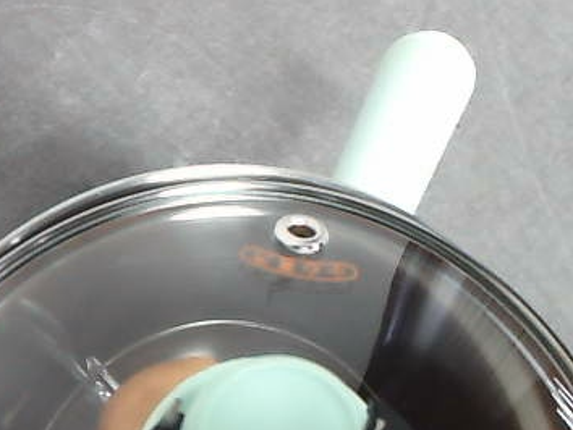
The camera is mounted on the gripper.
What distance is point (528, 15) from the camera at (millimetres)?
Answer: about 417 millimetres
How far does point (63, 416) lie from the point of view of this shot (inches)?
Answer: about 7.1 inches
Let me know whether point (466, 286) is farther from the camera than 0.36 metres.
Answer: nope
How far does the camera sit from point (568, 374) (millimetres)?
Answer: about 172 millimetres
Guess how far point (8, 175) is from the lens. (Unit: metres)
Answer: about 0.326 metres
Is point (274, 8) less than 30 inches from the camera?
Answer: yep
